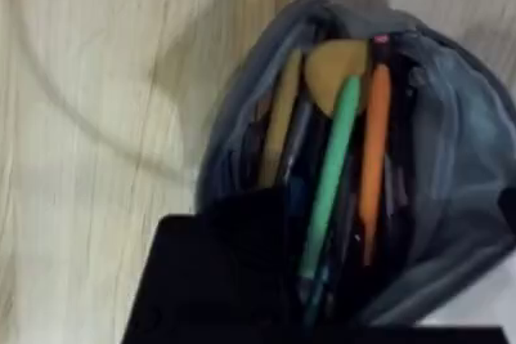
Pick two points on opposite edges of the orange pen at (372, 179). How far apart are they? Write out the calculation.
True size: about 10.7 cm
Edges: (366, 264), (381, 63)
Size in the image = sqrt((381 - 366)^2 + (264 - 63)^2) = 202 px
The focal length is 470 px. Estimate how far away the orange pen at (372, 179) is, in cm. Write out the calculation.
Distance from the camera = focal length * true size / size in the image = 470 * 10.7 / 202 = 24.9 cm
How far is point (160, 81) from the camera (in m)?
0.259
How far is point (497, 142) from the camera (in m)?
0.209
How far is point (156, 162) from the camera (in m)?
0.276
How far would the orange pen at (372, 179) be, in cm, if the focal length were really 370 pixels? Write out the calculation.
Distance from the camera = focal length * true size / size in the image = 370 * 10.7 / 202 = 19.6 cm
